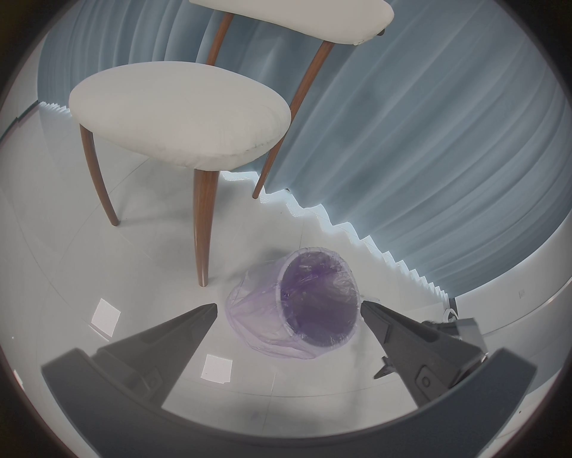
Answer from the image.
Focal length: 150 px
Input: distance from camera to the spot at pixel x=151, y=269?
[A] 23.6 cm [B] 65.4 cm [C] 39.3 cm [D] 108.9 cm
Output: C
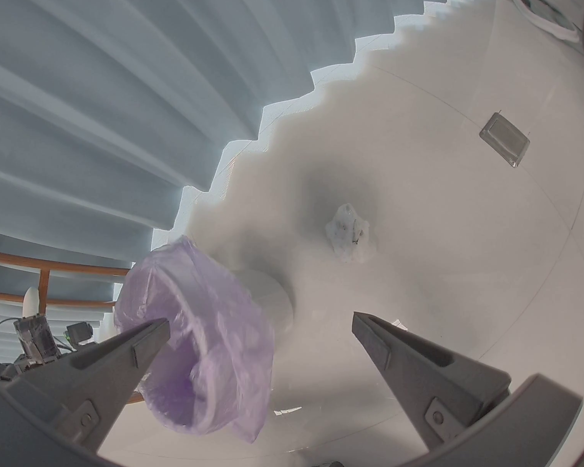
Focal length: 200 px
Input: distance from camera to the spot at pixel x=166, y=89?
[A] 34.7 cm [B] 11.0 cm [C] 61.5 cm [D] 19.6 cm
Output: A
